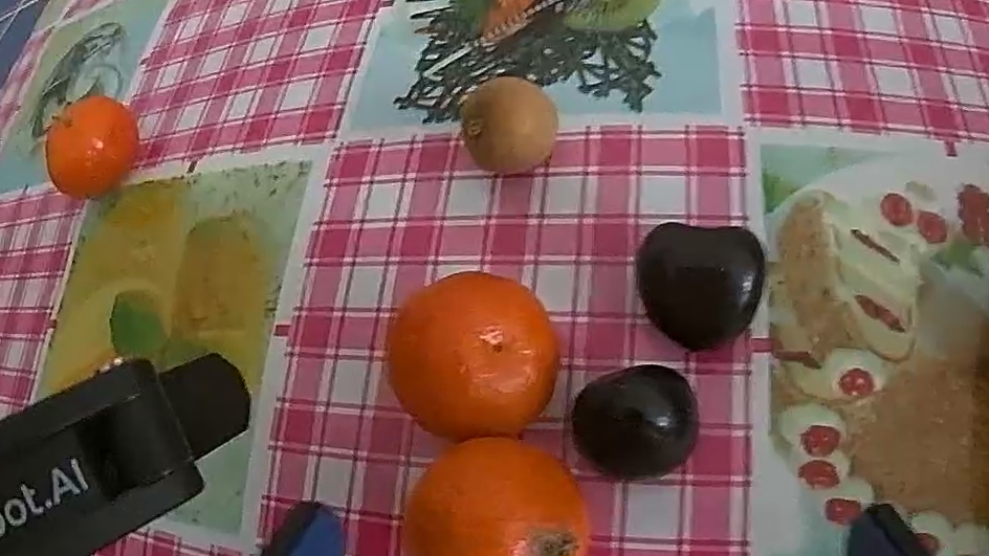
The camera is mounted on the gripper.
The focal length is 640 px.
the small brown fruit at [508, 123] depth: 0.148 m
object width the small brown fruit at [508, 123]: 0.023 m
